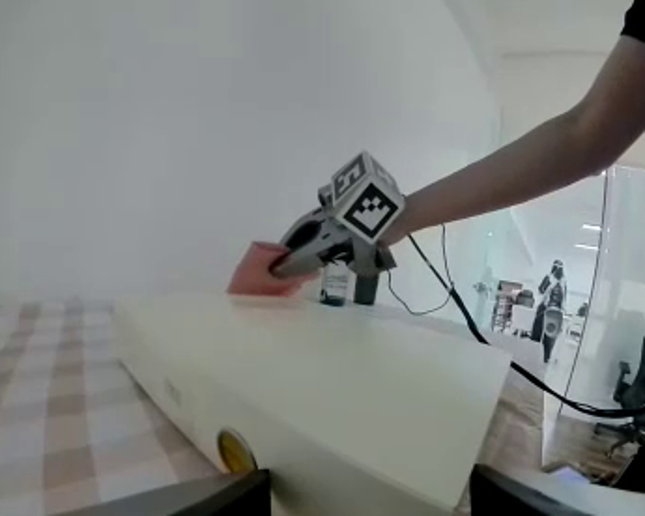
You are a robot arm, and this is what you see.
- Estimate the extra distance from the camera to the spot at pixel <374, 111> compared with the spot at pixel <249, 462>.
- 0.914 meters
- Which one is deeper in the image, the cloth at pixel <257, 270> or the box at pixel <343, 412>?
- the cloth
- Is the spot at pixel <490, 458> less than 0.26 meters out from the lens?
- yes
- In this picture, how far from the camera is the spot at pixel <554, 225>?
- 2.618 meters
- Please determine how far apart the box at pixel <343, 412> and the cloth at pixel <257, 270> are.
- 0.328 meters
- Figure out whether the spot at pixel <288, 223> or the spot at pixel <264, 406> is nearer the camera.
- the spot at pixel <264, 406>
- Compute the depth of the spot at pixel <558, 361> in camera coordinates.
- 2.194 meters
- Kindly provide the distance between the spot at pixel <490, 458> and the spot at pixel <288, 223>.
- 0.723 meters
